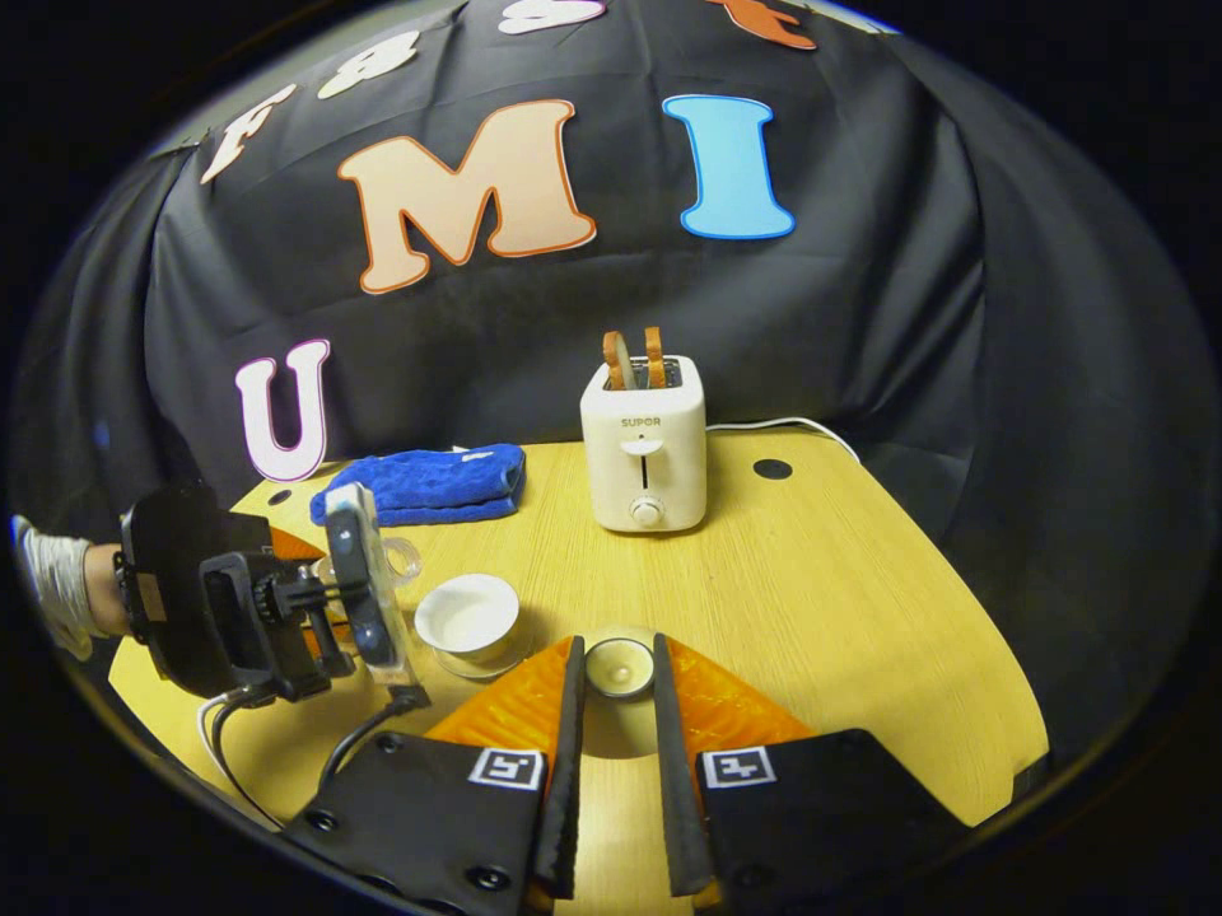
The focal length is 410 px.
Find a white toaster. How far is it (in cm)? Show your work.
Position in the image: (644, 421)
Endpoints: (585, 451), (705, 439)
Apparent span = √((705 − 585)² + (451 − 439)²) = 121 px
Actual span ≈ 11.8 cm
Depth = focal length × actual span ÷ apparent span = 410 × 11.8 ÷ 121 = 40.0 cm
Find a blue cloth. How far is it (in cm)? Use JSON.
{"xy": [434, 487], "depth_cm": 52.3}
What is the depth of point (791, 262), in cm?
47.9
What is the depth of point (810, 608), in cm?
31.0
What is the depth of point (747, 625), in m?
0.31
